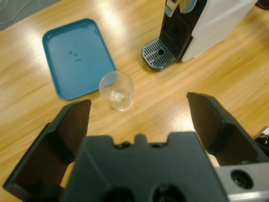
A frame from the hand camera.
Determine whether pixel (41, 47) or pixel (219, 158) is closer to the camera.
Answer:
pixel (219, 158)
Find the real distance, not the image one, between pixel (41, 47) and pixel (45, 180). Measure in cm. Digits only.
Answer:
44.8
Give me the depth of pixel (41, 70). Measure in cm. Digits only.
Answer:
35.4
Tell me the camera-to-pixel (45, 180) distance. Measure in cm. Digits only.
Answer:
6.7
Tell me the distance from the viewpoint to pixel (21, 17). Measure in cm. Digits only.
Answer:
132.1
